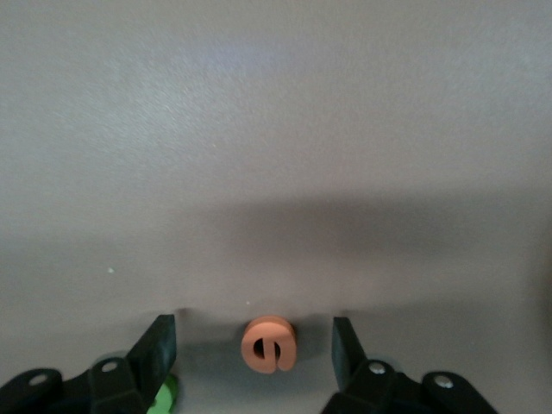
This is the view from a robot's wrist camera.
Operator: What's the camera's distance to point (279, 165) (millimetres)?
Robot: 151 millimetres
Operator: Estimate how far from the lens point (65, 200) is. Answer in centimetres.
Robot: 15 centimetres
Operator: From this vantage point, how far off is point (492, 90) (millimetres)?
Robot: 145 millimetres
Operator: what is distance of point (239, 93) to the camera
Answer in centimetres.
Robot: 15 centimetres
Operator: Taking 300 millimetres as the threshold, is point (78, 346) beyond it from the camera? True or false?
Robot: false
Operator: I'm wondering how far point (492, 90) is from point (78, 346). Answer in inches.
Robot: 9 inches
